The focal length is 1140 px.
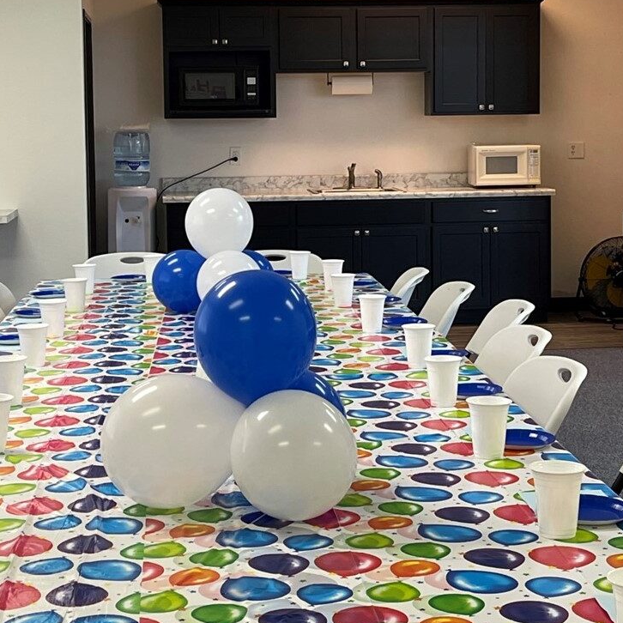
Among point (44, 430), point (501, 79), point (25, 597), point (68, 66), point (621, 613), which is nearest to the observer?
point (621, 613)

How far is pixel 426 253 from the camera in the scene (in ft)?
26.5

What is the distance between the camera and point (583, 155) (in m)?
8.88

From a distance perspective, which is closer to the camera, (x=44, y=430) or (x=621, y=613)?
(x=621, y=613)

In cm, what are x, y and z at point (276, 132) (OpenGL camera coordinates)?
(-26, 134, -855)

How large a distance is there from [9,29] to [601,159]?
182 inches

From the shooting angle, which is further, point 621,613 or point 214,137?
point 214,137

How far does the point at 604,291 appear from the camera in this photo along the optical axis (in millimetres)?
8482

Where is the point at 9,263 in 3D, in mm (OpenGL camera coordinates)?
(-1805, 289, -6829)

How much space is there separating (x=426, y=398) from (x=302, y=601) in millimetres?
1190

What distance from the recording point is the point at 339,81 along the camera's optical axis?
8.38m

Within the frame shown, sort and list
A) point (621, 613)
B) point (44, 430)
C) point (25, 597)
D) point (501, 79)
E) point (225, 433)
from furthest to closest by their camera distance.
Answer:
point (501, 79), point (44, 430), point (225, 433), point (25, 597), point (621, 613)

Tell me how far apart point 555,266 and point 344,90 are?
218 centimetres

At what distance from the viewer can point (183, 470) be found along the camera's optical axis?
70.4 inches

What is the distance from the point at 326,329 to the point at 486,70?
17.2ft

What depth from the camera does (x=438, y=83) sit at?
27.2 ft

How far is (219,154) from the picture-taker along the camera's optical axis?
8476 mm

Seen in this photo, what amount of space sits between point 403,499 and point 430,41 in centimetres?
675

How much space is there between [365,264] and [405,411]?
5.52 metres

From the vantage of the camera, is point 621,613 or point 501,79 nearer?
point 621,613

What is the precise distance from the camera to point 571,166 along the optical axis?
8.89 m

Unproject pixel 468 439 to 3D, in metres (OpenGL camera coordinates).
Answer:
(0.31, -0.25, -2.25)

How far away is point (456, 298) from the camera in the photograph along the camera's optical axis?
4.32 metres
